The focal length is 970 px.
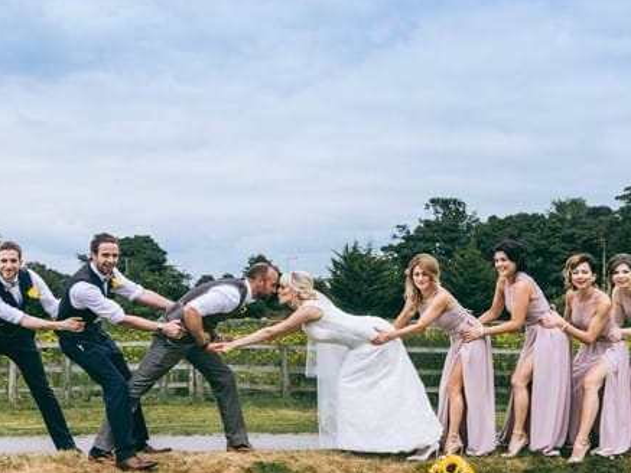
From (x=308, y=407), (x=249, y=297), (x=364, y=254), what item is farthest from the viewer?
(x=364, y=254)

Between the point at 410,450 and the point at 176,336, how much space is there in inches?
108

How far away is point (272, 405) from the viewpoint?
2076 cm

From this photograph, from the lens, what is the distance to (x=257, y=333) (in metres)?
10.3

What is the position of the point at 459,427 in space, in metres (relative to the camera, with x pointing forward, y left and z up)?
(10.75, -1.59, -2.11)

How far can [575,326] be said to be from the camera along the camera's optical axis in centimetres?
1082

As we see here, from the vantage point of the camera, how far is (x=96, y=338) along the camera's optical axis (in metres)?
9.81

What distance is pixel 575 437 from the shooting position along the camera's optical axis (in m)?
10.9

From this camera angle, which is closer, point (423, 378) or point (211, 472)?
point (211, 472)

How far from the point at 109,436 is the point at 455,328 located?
12.7 ft

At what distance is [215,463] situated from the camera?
10.1m

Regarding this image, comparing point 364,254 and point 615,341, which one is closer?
point 615,341

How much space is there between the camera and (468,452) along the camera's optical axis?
34.9 ft

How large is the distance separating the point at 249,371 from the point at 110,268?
10952mm

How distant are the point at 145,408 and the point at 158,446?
6.38 metres

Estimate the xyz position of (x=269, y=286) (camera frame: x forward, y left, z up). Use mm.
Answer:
(9804, 465, -502)

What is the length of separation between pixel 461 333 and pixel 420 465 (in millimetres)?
1533

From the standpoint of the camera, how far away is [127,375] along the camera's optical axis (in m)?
10.2

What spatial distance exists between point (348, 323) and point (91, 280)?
268cm

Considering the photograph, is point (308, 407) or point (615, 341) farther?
point (308, 407)

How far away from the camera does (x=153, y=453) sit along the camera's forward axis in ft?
34.0

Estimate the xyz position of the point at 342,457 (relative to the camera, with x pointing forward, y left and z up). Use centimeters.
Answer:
(1024, -29, -233)

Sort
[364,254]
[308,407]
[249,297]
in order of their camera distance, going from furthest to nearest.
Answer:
1. [364,254]
2. [308,407]
3. [249,297]
